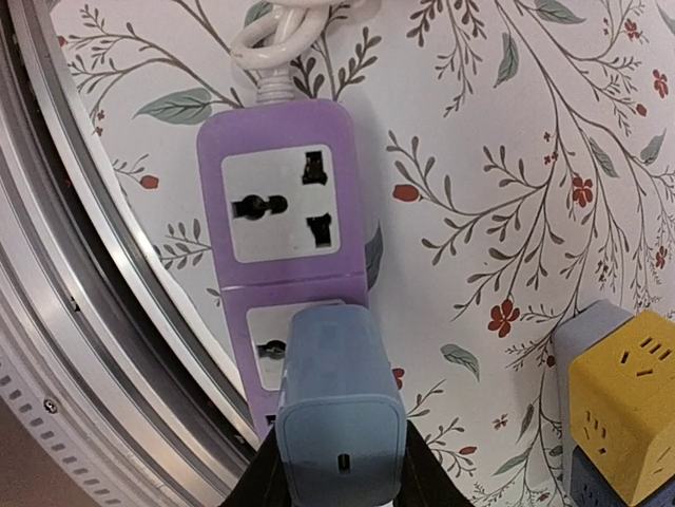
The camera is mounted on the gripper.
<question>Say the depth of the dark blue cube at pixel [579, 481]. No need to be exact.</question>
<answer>approx. 150 mm</answer>
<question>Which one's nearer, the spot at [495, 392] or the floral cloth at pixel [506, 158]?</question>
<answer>the floral cloth at pixel [506, 158]</answer>
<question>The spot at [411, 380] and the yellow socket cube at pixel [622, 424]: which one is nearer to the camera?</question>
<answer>the yellow socket cube at pixel [622, 424]</answer>
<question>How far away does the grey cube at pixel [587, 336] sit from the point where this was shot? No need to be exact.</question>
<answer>approx. 143 mm</answer>
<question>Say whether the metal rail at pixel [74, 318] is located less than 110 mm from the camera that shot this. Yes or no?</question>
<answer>no</answer>
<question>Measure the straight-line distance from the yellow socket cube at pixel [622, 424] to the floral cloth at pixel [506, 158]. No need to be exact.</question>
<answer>approx. 120 mm</answer>
